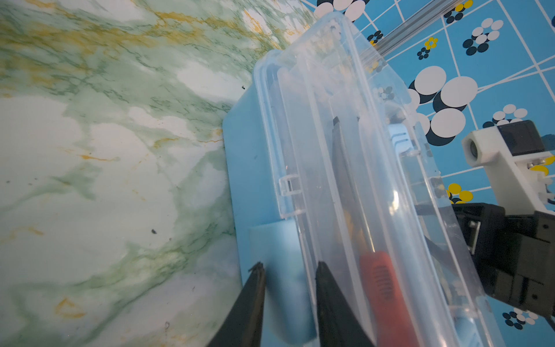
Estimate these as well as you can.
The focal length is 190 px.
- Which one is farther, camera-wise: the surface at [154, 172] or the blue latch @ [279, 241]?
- the surface at [154, 172]
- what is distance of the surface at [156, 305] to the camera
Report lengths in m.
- 0.114 metres
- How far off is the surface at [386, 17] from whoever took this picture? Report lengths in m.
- 0.552 metres
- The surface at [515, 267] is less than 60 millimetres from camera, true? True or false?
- false
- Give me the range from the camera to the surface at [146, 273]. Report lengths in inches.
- 4.5 inches
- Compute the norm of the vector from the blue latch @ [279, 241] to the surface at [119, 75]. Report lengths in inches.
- 6.0 inches
